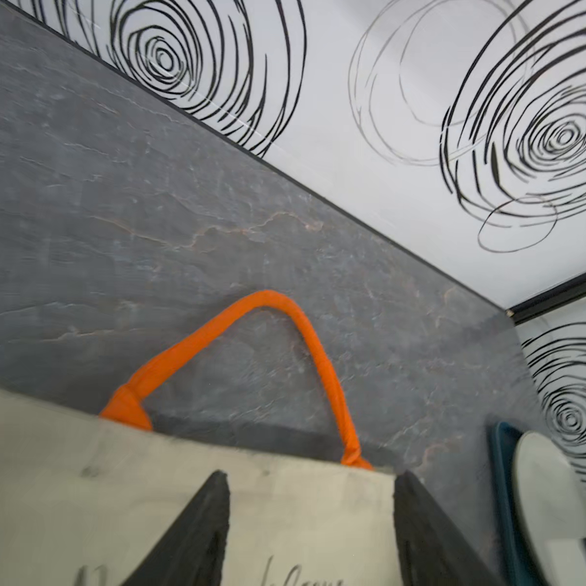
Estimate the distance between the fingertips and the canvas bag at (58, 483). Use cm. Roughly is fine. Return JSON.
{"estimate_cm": 16}
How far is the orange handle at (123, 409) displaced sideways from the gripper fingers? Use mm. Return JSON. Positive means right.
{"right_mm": -114}
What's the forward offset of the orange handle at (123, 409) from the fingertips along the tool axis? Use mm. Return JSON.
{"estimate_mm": 84}
